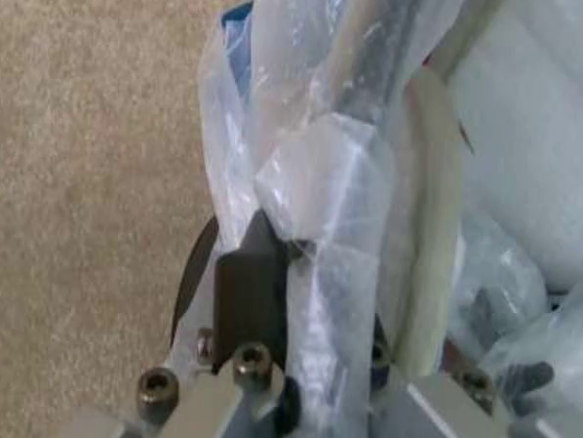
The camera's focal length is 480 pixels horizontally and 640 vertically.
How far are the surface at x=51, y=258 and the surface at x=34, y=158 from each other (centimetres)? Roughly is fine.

~7 cm.

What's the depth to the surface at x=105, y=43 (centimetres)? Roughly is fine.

~45 cm.

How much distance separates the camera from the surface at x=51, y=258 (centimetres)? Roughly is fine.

~38 cm.

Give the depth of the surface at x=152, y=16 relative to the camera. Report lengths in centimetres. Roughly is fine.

~48 cm.

